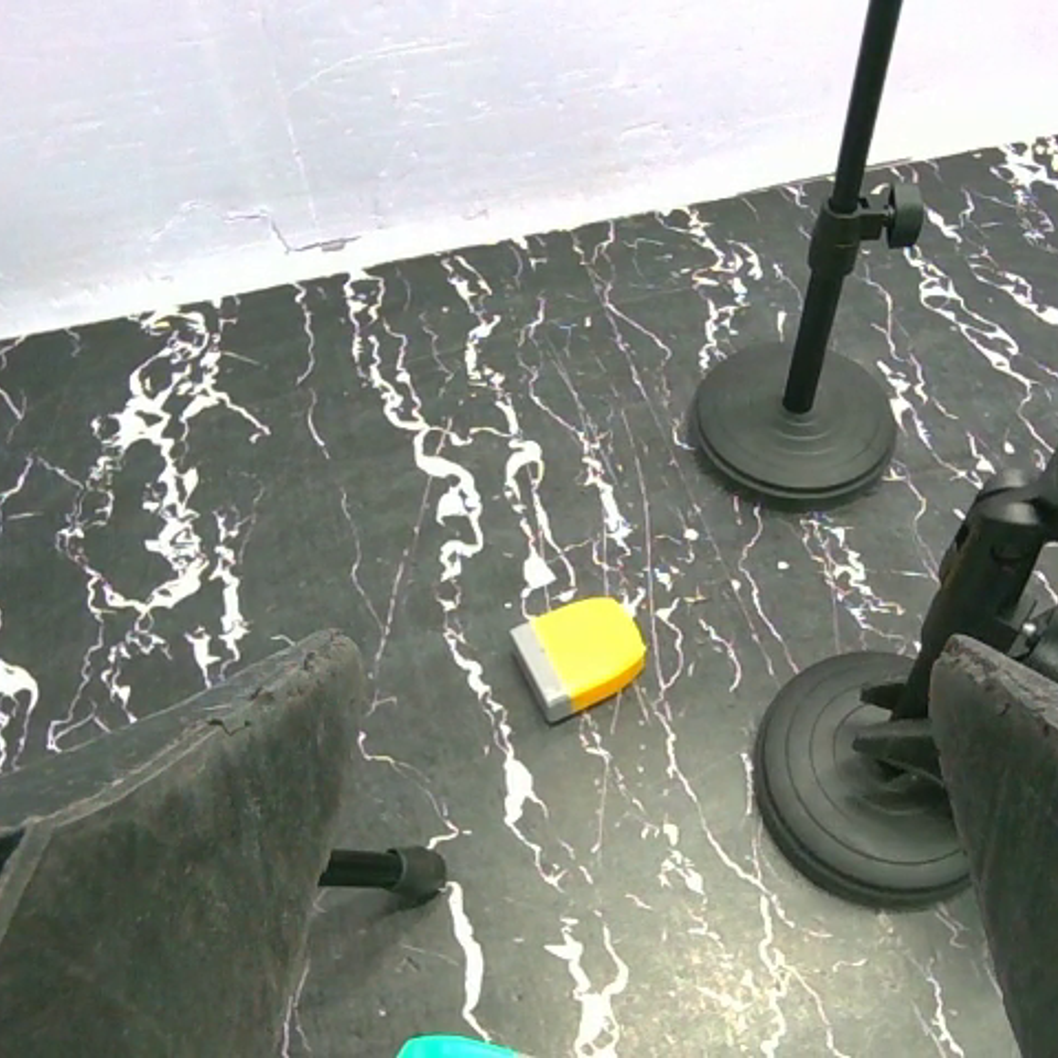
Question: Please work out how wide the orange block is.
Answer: 2.1 inches

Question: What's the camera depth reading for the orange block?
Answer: 16.6 inches

